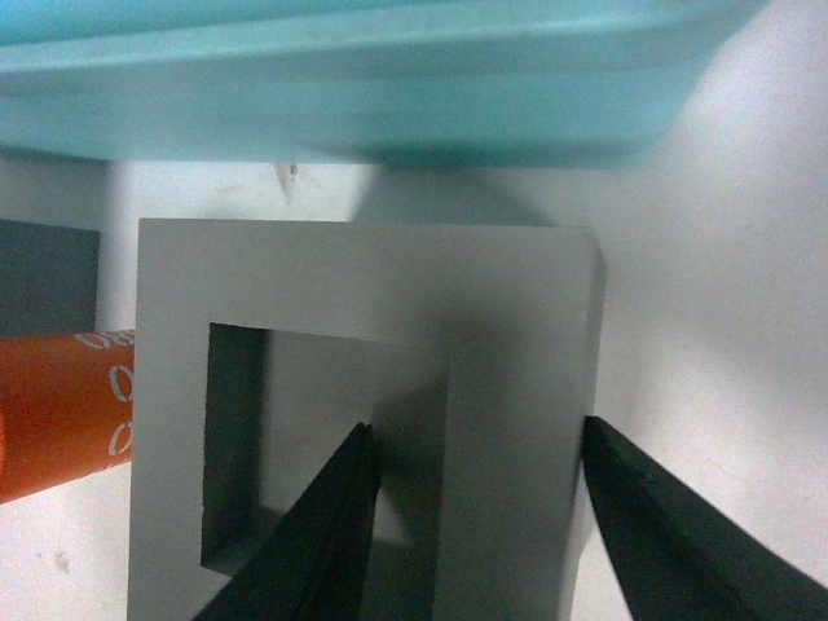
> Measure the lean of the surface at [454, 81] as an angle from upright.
About 5°.
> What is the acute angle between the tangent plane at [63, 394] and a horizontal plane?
About 88°.
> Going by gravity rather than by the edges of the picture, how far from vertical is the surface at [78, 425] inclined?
About 0°.
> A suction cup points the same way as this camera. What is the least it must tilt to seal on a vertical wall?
About 69°.
